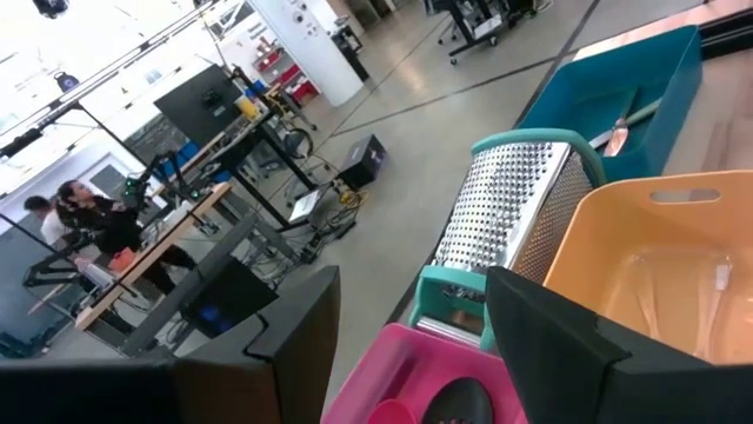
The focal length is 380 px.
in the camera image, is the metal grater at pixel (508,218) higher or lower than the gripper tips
higher
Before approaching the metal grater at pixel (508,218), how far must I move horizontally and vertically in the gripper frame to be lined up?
11.8 centimetres to the right; 7.8 centimetres down
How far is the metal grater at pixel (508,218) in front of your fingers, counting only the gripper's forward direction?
26.3 centimetres
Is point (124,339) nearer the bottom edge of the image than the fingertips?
yes
